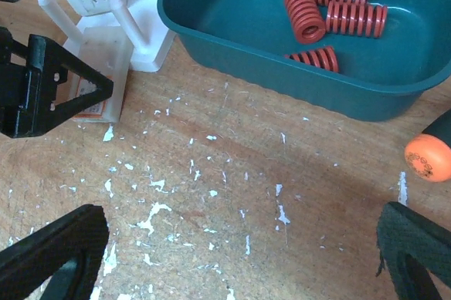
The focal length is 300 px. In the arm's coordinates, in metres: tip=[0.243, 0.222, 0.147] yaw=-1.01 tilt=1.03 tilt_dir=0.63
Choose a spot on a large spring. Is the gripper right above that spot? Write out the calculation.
Large spring: pixel (306, 18)
Spot straight below the gripper: (268, 262)
Error right in the image ≈ 0.048 m
Error up in the image ≈ 0.198 m
Image right, in the arm's axes = (cos(yaw), sin(yaw)) = (cos(-1.01), sin(-1.01)) = (0.532, -0.847)
Image up, in the arm's axes = (-sin(yaw), cos(yaw)) = (0.847, 0.532)
Move = error right * image right + error up * image up = 0.048 * (0.532, -0.847) + 0.198 * (0.847, 0.532) = (0.193, 0.065) m
New position = tip + move = (0.243, 0.222) + (0.193, 0.065) = (0.436, 0.287) m
Length of the move = sqrt(0.193^2 + 0.065^2) = 0.204 m
Lined up (within 0.02 m)? 0.204 >= 0.02, so no
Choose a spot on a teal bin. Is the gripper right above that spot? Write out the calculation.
Teal bin: pixel (222, 1)
Spot straight below the gripper: (268, 262)
Error right in the image ≈ -0.038 m
Error up in the image ≈ 0.266 m
Image right, in the arm's axes = (cos(yaw), sin(yaw)) = (cos(-1.01), sin(-1.01)) = (0.532, -0.847)
Image up, in the arm's axes = (-sin(yaw), cos(yaw)) = (0.847, 0.532)
Move = error right * image right + error up * image up = -0.038 * (0.532, -0.847) + 0.266 * (0.847, 0.532) = (0.205, 0.174) m
New position = tip + move = (0.243, 0.222) + (0.205, 0.174) = (0.448, 0.396) m
Length of the move = sqrt(0.205^2 + 0.174^2) = 0.269 m
Lined up (within 0.02 m)? 0.269 >= 0.02, so no
